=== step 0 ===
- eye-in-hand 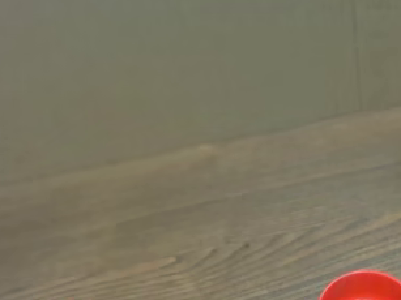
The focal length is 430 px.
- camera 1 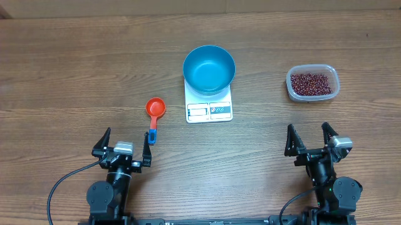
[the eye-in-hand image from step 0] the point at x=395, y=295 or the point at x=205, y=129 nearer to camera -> The point at x=395, y=295.
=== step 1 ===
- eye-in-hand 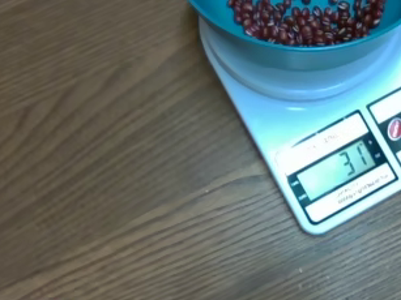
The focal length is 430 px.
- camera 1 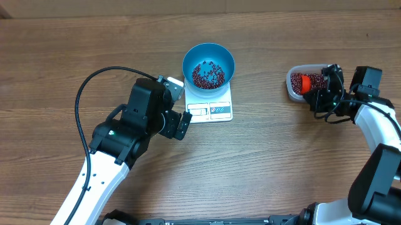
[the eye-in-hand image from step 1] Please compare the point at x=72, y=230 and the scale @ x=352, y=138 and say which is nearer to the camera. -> The scale @ x=352, y=138.
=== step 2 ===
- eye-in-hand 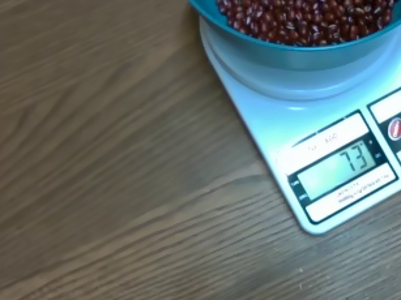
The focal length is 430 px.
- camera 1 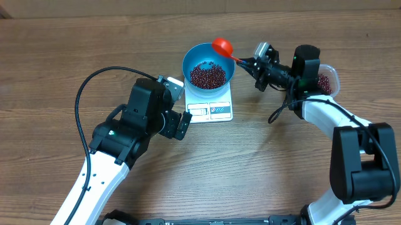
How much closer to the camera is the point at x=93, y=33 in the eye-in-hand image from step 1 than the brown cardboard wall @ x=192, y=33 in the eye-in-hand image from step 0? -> 0.194 m.
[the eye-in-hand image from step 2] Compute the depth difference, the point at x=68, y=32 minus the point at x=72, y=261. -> 0.056 m.
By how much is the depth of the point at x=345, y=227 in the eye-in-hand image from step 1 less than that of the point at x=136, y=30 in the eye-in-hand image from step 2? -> 0.080 m.
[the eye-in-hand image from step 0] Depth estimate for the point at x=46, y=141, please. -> 0.644 m.
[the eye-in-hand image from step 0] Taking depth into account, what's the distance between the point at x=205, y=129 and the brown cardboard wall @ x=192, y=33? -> 0.133 m.
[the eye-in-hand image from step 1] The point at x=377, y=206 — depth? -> 0.282 m.
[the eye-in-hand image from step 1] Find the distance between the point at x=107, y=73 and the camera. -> 0.357 m.
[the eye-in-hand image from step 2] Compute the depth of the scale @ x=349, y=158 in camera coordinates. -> 0.278 m.
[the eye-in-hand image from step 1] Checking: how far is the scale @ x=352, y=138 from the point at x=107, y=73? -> 0.197 m.
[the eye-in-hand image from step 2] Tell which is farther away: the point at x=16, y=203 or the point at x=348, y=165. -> The point at x=16, y=203.
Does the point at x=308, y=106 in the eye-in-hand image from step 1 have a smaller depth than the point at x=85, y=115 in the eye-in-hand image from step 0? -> Yes.
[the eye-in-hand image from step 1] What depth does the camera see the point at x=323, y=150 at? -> 0.282 m.
